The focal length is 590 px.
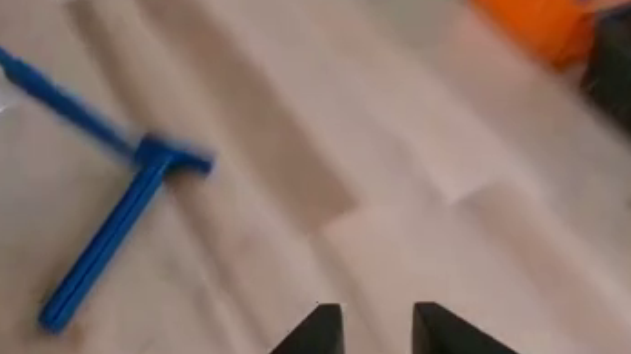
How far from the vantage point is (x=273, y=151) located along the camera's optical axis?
0.323 m

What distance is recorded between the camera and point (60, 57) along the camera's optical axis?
13.96 inches

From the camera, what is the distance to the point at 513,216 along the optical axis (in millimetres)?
312

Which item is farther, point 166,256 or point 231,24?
point 231,24

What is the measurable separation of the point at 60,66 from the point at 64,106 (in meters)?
0.046

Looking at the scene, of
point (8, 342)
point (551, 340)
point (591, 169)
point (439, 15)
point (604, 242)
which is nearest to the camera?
point (8, 342)

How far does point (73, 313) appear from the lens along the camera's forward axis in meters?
0.245

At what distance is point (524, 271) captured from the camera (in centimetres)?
28.9

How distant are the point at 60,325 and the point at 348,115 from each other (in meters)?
0.193

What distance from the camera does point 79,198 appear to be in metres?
0.288

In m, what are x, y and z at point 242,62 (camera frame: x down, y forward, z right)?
(-0.070, 0.370, -0.044)

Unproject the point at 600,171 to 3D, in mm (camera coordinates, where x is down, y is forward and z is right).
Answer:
(-3, 342, 168)

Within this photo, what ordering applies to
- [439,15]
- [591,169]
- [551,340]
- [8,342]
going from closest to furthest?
[8,342] < [551,340] < [591,169] < [439,15]

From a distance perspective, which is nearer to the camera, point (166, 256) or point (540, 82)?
point (166, 256)

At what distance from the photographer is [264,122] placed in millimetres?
337

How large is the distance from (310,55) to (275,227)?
140 millimetres

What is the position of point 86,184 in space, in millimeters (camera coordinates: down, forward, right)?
(4, 295, -113)

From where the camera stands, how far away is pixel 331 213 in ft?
0.984

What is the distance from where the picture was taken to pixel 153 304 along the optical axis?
255 mm

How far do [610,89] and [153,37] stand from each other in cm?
28.6

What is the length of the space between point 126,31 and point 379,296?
0.766 ft

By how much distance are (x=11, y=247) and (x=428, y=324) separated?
0.763 ft

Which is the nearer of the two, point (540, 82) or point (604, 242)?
point (604, 242)
